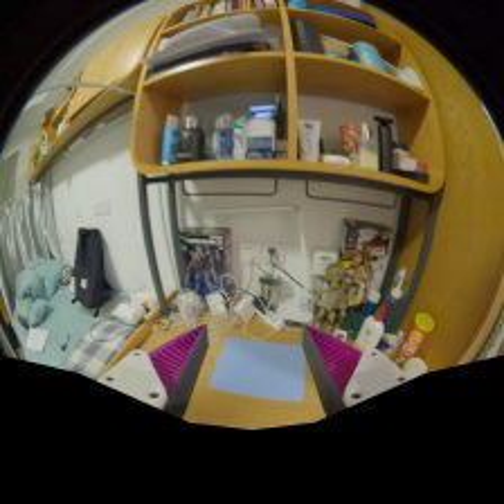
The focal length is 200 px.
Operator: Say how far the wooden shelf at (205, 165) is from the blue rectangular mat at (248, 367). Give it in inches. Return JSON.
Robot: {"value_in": 22}
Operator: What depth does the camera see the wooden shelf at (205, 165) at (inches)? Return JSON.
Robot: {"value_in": 16}
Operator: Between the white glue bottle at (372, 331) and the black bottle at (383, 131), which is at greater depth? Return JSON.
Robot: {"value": "white glue bottle"}
